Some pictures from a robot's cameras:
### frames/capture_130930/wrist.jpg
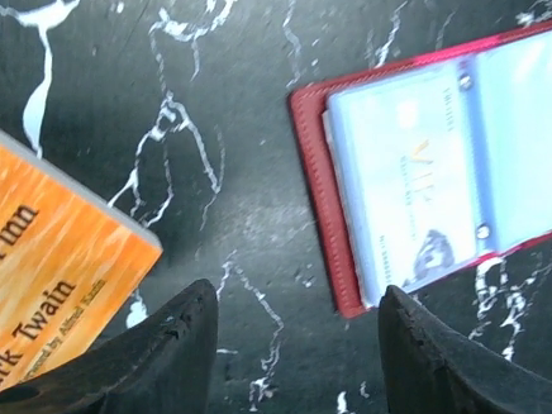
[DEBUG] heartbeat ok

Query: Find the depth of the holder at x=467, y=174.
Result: About 24.1 cm
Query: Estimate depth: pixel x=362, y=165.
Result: About 22.1 cm
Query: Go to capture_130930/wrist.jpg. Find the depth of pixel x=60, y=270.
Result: About 18.8 cm
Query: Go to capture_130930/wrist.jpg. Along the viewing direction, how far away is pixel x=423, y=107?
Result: About 22.7 cm
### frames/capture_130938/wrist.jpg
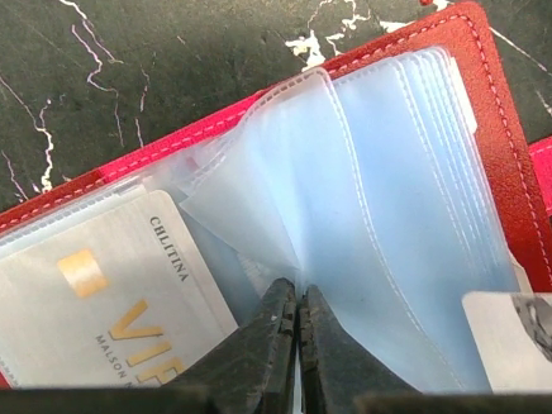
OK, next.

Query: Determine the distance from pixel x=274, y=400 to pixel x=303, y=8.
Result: About 9.4 cm
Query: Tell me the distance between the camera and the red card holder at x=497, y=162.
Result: About 14.0 cm
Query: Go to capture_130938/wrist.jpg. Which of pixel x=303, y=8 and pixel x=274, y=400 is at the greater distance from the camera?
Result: Pixel x=303, y=8
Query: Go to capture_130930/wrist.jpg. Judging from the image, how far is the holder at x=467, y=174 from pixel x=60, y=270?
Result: About 17.1 cm
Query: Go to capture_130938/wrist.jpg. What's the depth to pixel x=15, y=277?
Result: About 13.7 cm
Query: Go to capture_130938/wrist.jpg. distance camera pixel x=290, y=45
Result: About 13.5 cm
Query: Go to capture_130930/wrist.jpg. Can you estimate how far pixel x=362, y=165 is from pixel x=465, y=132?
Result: About 5.3 cm
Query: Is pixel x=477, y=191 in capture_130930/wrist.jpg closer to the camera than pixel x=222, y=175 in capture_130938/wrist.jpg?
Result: No
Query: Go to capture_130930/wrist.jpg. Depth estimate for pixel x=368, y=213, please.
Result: About 22.7 cm
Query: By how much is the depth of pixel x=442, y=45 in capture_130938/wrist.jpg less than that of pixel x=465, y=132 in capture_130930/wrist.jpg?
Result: 10.4 cm
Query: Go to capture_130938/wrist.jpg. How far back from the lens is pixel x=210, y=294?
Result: About 13.8 cm
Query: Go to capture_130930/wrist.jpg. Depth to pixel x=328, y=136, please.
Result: About 21.9 cm
